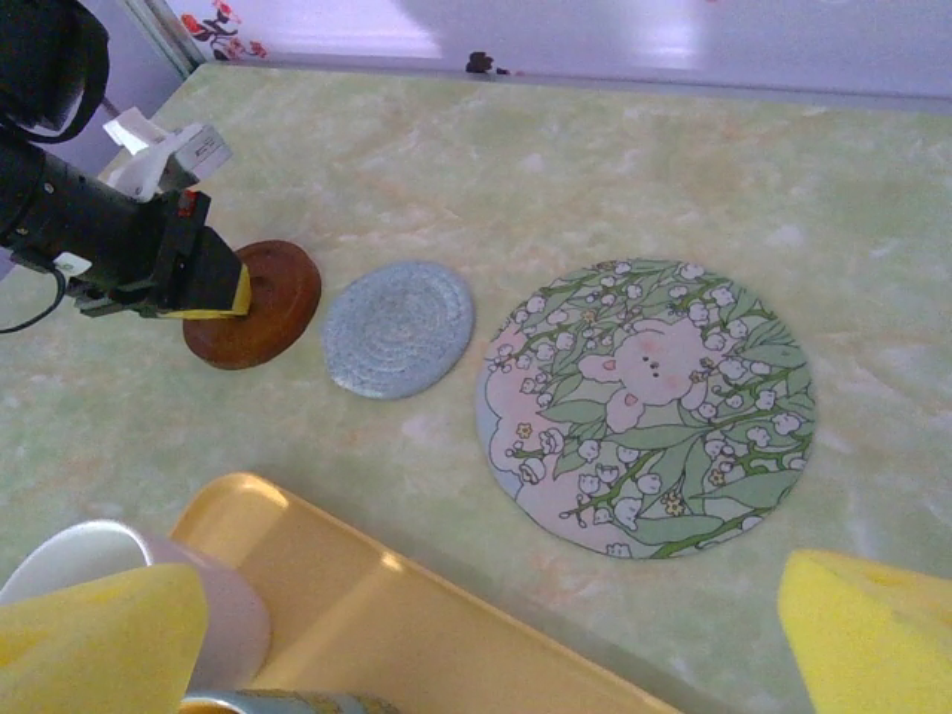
Question: How much do I need to move up or down, in my own frame, to center the gripper on the white cup @ (223, 595)?
Answer: 13.9 centimeters down.

Question: In which direction and by how much should the end effector translate sideways to align with the grey woven coaster @ (397, 329)?
Answer: 5.6 centimeters left.

Question: Test item: indicate whether the brown wooden coaster @ (275, 305) is located left or right of the gripper.
Answer: Left.

Question: which way to nudge the arm for the white cup @ (223, 595), left or right
Answer: Left.

Question: How far away along the pointing direction is the brown wooden coaster @ (275, 305) from the gripper fingertips?
Answer: 31.9 centimeters.

Question: By how much should the gripper move forward to bring its tips level with the grey woven coaster @ (397, 329)?
Answer: 28.4 centimeters.

